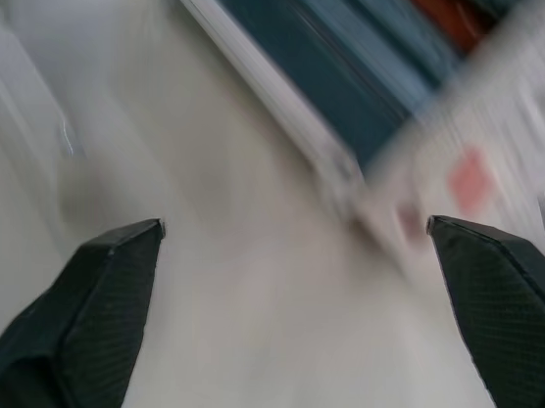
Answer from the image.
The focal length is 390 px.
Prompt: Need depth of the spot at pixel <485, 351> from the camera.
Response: around 7.5 cm

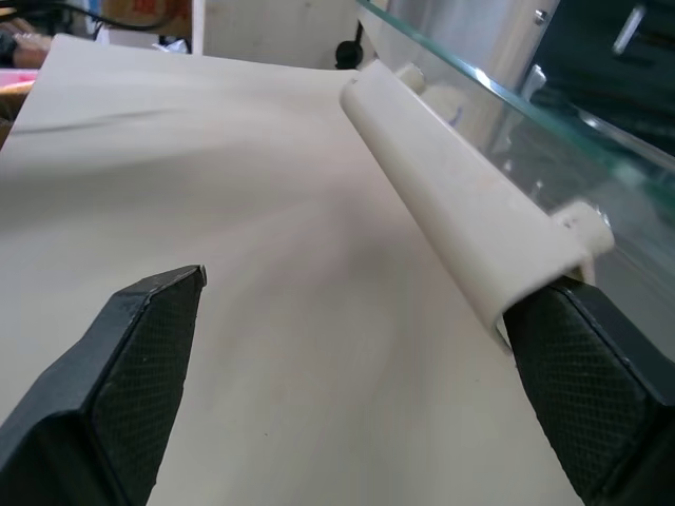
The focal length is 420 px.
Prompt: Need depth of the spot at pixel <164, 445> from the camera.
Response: around 7.5 cm

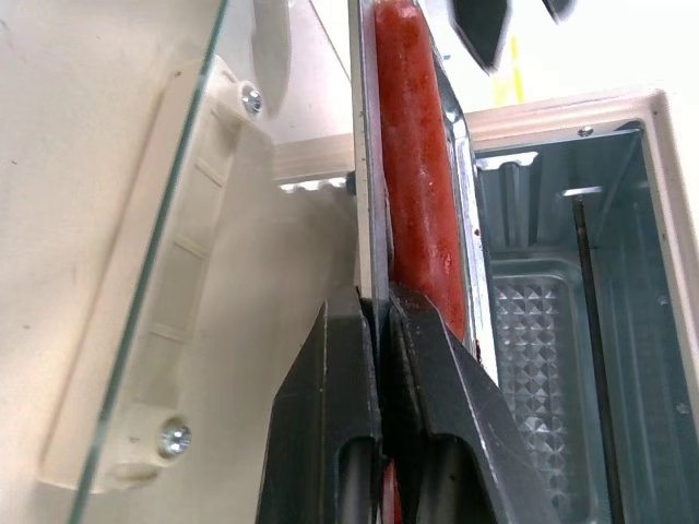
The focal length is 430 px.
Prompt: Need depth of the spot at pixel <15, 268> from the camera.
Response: around 12.5 cm

